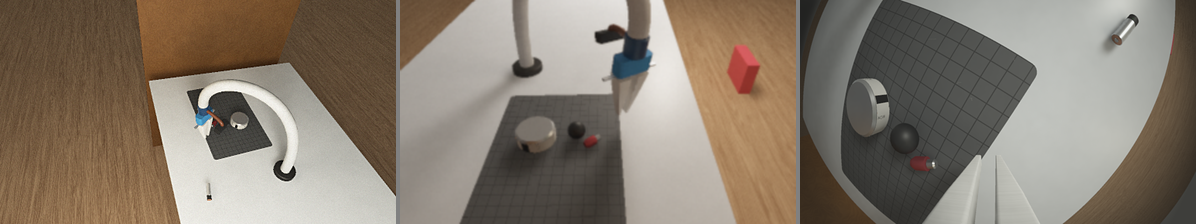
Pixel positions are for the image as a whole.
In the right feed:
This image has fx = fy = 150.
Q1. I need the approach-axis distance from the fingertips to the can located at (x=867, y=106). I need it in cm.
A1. about 1.2 cm

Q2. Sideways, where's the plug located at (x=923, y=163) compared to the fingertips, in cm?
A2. 8.6 cm to the left

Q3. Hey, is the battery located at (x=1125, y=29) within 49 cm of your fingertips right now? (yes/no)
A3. yes

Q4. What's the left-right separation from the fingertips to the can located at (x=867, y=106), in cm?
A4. 16.1 cm to the left

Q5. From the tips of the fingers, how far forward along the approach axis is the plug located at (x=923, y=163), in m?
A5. about 0.014 m

